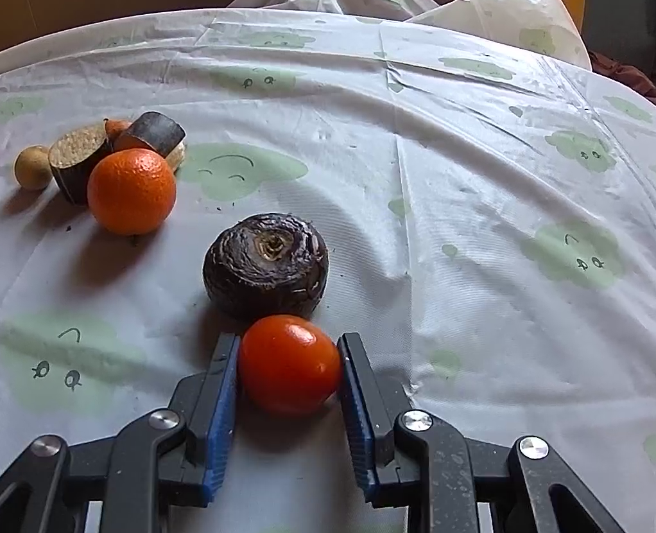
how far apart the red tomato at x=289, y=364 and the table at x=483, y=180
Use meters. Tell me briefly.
About 0.150 m.
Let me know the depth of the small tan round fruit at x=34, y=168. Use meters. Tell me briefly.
Close to 0.164 m.
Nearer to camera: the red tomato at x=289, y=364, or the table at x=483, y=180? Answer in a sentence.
It looks like the red tomato is nearer.
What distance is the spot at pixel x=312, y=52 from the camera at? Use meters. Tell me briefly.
0.281 m or so.
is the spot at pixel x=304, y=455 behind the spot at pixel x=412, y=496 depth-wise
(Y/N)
Y
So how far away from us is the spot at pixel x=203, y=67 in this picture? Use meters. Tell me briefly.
Depth: 0.263 m.
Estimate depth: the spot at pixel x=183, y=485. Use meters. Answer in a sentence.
Its depth is about 0.065 m.
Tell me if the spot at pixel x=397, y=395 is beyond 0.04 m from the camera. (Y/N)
Y
